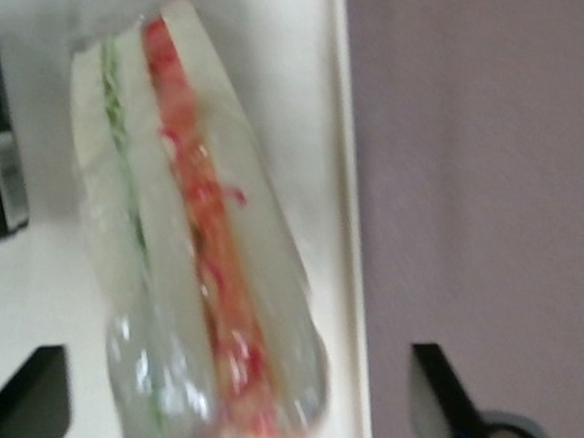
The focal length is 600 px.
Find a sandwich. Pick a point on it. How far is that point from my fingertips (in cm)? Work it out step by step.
Where the fingertips would meet: at (244, 352), depth ≈ 15.5 cm
Sandwich: at (195, 287), depth ≈ 14.0 cm
Ahead = object depth - fingertip depth = 14.0 - 15.5 = -1.5 cm
Right of the fingertips ≈ -1.1 cm
Down from the fingertips ≈ -2.0 cm
Distance = √(ahead² + right² + down²) = √((-1.5)² + (-1.1)² + (-2.0)²) = 2.7 cm
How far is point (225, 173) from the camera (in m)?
0.157
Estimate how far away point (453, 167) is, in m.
0.225
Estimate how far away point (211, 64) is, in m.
0.184
